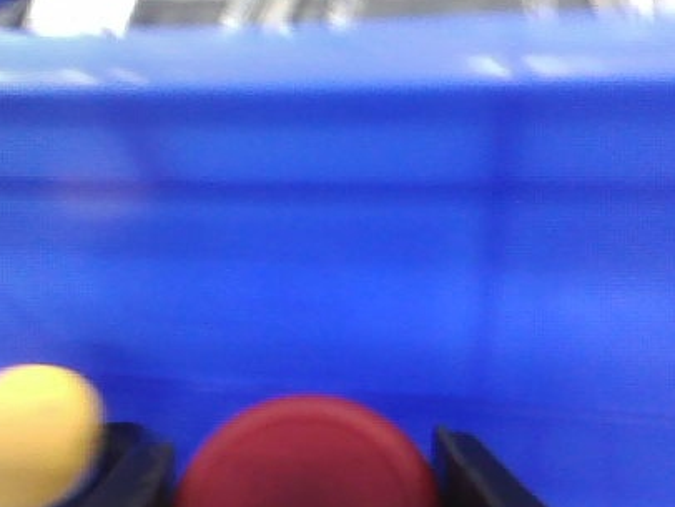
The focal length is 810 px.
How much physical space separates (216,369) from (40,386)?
0.216 ft

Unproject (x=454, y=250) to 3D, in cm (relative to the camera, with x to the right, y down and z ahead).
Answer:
(2.5, -0.1, 17.5)

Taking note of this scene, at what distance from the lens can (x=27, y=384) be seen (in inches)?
7.88

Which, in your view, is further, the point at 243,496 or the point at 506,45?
the point at 506,45

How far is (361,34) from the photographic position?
138 mm

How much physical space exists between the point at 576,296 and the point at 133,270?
10.5 cm

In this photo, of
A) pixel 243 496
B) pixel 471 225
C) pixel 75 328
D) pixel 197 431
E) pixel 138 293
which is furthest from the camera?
pixel 197 431

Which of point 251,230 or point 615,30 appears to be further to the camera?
point 251,230

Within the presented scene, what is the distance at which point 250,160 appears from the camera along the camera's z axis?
154 mm

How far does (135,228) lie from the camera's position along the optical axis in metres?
0.182

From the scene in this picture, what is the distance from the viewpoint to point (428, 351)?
22.3 cm

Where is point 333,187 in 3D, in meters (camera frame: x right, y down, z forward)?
(-0.001, -0.013, 0.159)

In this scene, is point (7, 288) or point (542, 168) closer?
point (542, 168)

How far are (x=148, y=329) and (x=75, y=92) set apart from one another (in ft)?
0.337

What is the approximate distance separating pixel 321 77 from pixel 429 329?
0.093 metres

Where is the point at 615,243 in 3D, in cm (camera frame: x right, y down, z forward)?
(5.5, -0.2, 16.6)

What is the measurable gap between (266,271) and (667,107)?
0.313 ft

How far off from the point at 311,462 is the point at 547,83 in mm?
70

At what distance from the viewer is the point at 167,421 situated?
26.5cm

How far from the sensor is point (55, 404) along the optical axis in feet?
0.647

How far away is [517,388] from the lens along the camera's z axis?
0.783ft

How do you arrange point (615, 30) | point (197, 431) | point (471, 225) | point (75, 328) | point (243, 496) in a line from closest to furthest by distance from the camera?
1. point (243, 496)
2. point (615, 30)
3. point (471, 225)
4. point (75, 328)
5. point (197, 431)

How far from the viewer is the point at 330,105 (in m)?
0.139
